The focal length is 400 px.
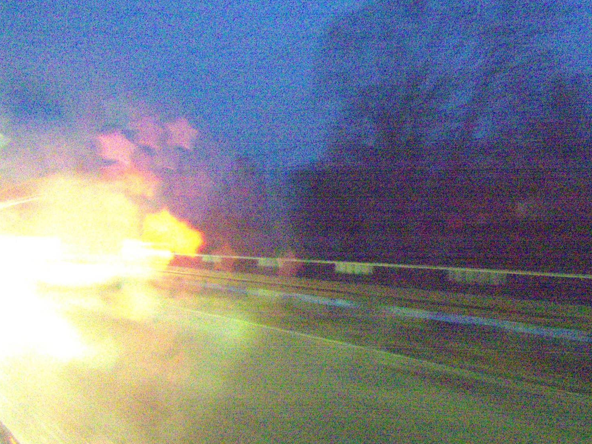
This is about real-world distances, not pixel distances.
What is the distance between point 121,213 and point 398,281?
76.1ft

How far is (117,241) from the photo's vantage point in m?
5.64

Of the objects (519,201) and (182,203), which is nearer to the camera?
(182,203)

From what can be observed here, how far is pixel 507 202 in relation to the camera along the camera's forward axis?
24707 mm

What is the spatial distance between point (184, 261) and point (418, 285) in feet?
71.7

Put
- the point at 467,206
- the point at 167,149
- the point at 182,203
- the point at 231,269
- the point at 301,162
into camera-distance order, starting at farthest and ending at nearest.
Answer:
the point at 301,162
the point at 467,206
the point at 231,269
the point at 182,203
the point at 167,149

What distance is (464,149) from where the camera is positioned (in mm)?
32457

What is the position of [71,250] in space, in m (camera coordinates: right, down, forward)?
(-2.94, 0.37, 5.28)

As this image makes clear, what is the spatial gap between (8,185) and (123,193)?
3.57m

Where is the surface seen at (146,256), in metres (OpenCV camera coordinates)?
(-2.23, 0.50, 6.00)

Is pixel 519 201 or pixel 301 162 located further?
pixel 301 162

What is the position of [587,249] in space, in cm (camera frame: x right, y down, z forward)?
(1516, 136, 2044)

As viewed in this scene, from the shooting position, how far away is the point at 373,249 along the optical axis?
39.7 metres

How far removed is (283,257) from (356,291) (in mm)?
18603

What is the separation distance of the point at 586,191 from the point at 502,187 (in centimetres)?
451

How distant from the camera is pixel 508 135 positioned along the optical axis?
26.1 metres

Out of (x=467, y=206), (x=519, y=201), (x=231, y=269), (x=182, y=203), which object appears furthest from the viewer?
(x=519, y=201)

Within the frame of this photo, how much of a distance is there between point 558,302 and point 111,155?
896 inches

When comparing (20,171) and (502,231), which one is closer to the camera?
(20,171)

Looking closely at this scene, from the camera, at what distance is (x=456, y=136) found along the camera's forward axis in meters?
30.6

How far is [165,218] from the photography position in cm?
628

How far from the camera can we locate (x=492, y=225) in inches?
995

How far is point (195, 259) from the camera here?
263 inches
